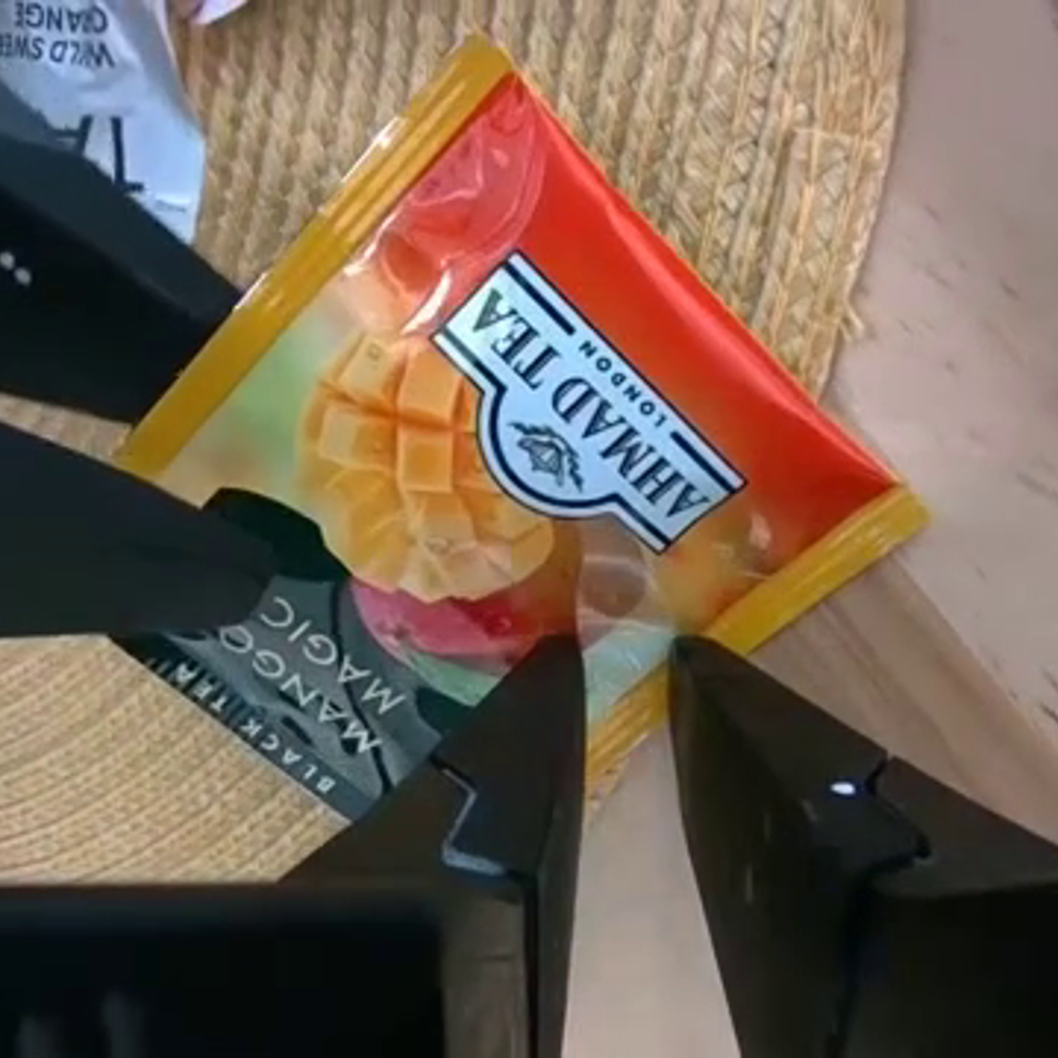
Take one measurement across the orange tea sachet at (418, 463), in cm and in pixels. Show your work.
Physical span ≈ 6.4 cm
Endpoints: (254, 286), (656, 719)
Span in the image = √((656 − 254)² + (719 − 286)²) = 591 px
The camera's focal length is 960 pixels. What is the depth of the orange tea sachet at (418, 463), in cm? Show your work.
Distance = focal length × physical span ÷ span in the image = 960 × 6.4 ÷ 591 = 10.4 cm
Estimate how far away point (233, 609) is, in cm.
9.9
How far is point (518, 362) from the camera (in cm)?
9.7
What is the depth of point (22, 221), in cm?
9.6
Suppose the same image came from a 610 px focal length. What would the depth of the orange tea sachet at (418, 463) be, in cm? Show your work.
Distance = focal length × physical span ÷ span in the image = 610 × 6.4 ÷ 591 = 6.6 cm
